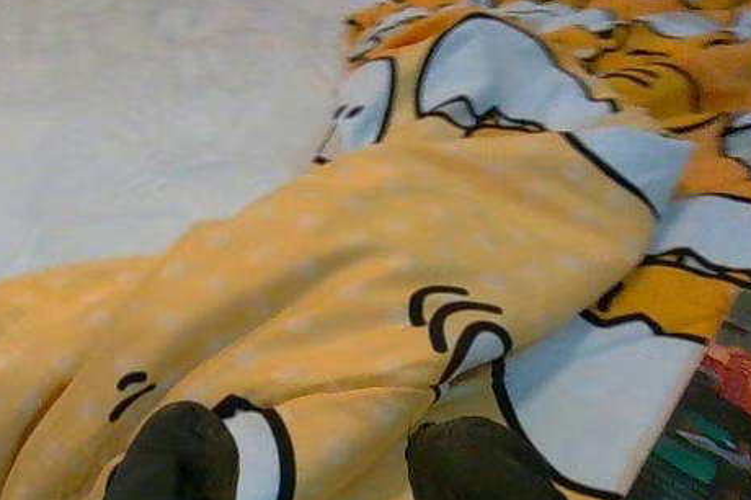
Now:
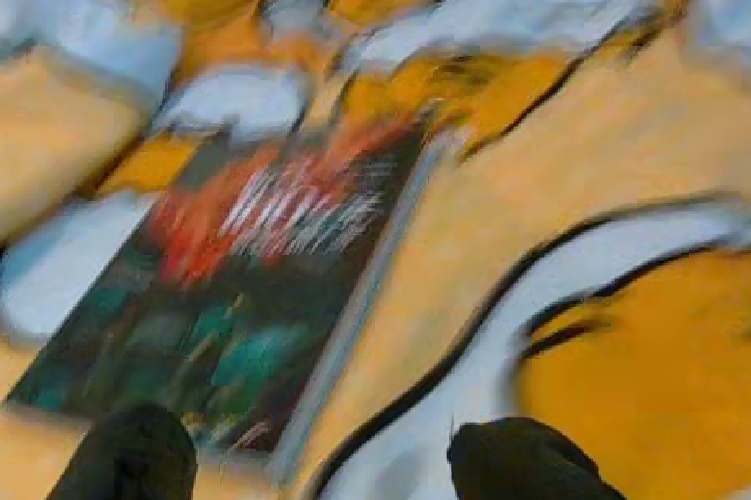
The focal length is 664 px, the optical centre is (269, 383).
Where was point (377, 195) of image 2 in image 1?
out of view
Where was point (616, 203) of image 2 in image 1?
out of view
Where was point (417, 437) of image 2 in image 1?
out of view
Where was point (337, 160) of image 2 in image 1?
out of view
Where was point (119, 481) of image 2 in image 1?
on the gripper
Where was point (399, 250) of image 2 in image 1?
out of view
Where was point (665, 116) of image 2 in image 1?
out of view
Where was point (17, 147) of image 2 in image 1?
[537, 240]
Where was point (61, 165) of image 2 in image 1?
[586, 276]
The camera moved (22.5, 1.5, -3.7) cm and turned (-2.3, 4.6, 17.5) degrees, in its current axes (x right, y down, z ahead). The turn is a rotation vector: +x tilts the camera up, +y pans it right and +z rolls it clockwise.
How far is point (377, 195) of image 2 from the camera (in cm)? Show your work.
Match in image 1: out of view, so can't triangulate
Estimated depth: about 29.2 cm
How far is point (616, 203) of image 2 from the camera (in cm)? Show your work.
Match in image 1: out of view, so can't triangulate
Estimated depth: about 26.2 cm
